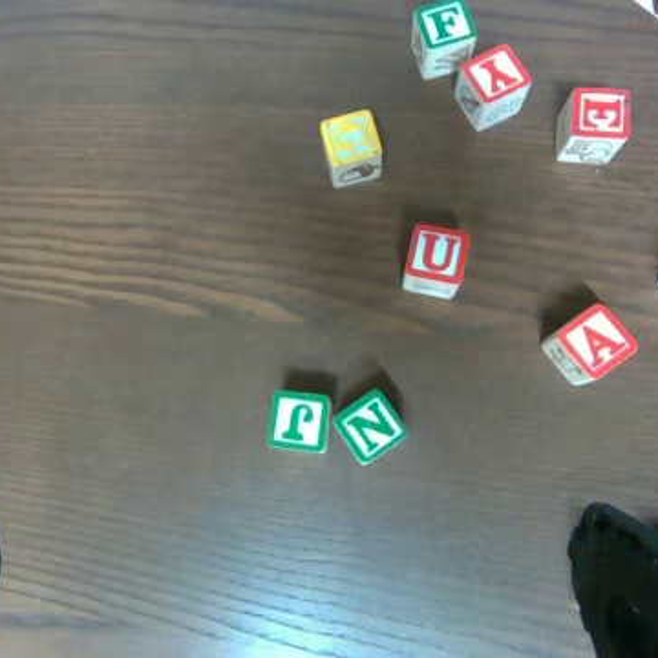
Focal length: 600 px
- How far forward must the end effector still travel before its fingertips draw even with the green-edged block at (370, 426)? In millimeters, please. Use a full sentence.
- Moving straight along its axis, the tool tip reaches the level of the green-edged block at (370, 426) after 184 mm.
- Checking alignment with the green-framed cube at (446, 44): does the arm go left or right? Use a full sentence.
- From the hand's current position, the green-framed cube at (446, 44) is to the right.
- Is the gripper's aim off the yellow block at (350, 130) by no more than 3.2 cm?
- No
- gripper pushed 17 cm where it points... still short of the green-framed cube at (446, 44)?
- Yes
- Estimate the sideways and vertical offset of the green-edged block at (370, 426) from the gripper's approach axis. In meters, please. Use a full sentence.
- To line the gripper up with the green-edged block at (370, 426) in its own frame, it should move 0.048 m to the right and 0.109 m down.
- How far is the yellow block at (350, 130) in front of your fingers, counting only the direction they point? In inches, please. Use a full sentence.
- The approach-axis offset between the TCP and the yellow block at (350, 130) is 11.4 in.
